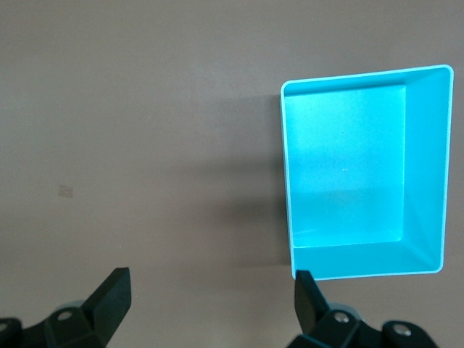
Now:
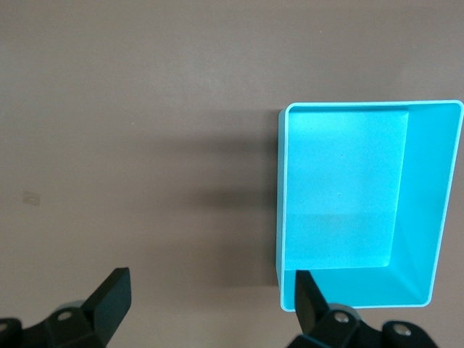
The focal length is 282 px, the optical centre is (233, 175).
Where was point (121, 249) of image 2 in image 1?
[144, 233]
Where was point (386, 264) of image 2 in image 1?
[399, 238]
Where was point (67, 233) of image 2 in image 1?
[97, 221]
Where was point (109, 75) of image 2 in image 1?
[127, 76]
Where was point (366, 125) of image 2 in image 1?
[365, 101]
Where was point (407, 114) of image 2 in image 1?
[404, 87]
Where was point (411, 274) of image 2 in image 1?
[422, 243]
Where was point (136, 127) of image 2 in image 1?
[152, 120]
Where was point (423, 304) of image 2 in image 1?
[436, 270]
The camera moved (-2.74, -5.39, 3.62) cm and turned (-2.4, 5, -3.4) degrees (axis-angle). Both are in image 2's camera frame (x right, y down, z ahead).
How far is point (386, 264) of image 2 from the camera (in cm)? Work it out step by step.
Match in image 1: (399, 238)
Lens distortion: small
Without the rotation = (399, 238) rotated by (2.4, -5, 3.4) degrees = (363, 232)
Shift in y = 232 - 264 = -32 px
Pixels from centre = 232 - 175 = 57 px
Depth = (focal length * move down - pixels from centre * move ahead) / shift = (282 * (-5.39) - 57 * 3.62) / (-32) = (-1519.98 - 206.34) / (-32) = -1726.32 / (-32) = 53.9 cm
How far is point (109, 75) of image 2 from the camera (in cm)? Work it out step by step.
Match in image 1: (127, 76)
Lens distortion: small
Without the rotation = (127, 76) rotated by (2.4, -5, 3.4) degrees = (103, 51)
Shift in y = 51 - 75 = -24 px
Pixels from centre = 51 - 175 = -124 px
Depth = (focal length * move down - pixels from centre * move ahead) / shift = (282 * (-5.39) - (-124) * 3.62) / (-24) = (-1519.98 - (-448.88)) / (-24) = -1071.1 / (-24) = 44.6 cm
